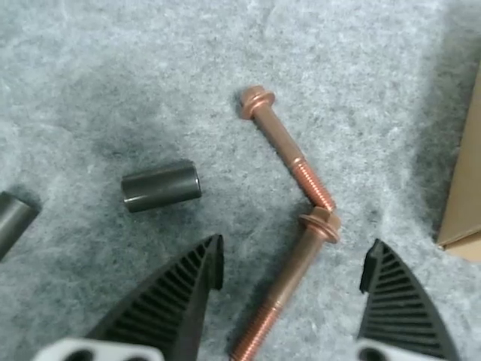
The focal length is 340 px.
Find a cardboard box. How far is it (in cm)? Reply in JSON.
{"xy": [460, 233], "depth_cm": 13.9}
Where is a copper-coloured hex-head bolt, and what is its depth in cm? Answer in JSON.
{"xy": [256, 101], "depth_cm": 16.9}
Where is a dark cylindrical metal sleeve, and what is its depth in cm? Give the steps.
Pixel: (174, 183)
Endpoints: (124, 194), (197, 177)
Apparent span = √((197 − 124)² + (194 − 177)²) = 75 px
True span ≈ 3.2 cm
Distance = focal length × true span ÷ apparent span = 340 × 3.2 ÷ 75 = 14.5 cm
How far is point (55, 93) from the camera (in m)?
0.181
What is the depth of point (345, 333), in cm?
14.2
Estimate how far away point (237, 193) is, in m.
0.164
